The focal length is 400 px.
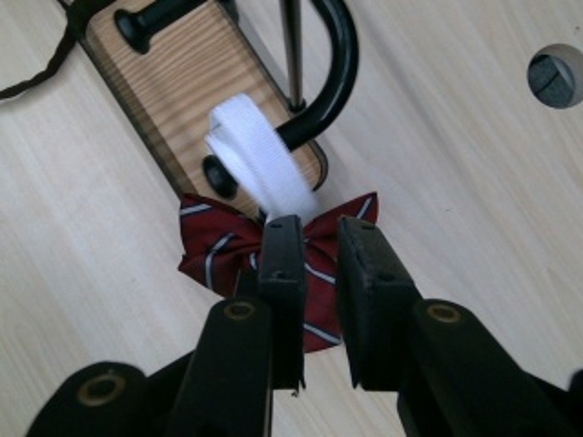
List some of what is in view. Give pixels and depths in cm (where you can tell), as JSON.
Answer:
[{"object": "striped bow tie", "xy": [221, 244]}, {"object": "rack", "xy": [339, 62], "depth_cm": 10.7}]

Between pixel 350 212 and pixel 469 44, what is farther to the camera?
pixel 469 44

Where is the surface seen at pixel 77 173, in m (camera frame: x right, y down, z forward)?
(-0.160, -0.033, 0.290)

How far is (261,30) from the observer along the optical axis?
11.76 inches

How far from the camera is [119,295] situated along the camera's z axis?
0.952 ft

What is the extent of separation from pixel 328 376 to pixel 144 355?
13.8cm

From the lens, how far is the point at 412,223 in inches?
11.80

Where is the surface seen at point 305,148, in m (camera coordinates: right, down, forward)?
(0.010, -0.051, 0.288)

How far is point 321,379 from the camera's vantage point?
0.296 meters

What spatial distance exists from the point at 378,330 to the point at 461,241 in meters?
0.252

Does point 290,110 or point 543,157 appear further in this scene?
point 543,157

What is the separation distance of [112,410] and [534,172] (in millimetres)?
332

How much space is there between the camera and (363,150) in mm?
299

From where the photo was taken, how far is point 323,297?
280 mm

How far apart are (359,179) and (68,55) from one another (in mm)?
239

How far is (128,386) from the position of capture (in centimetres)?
5.4

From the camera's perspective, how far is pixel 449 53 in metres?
0.303
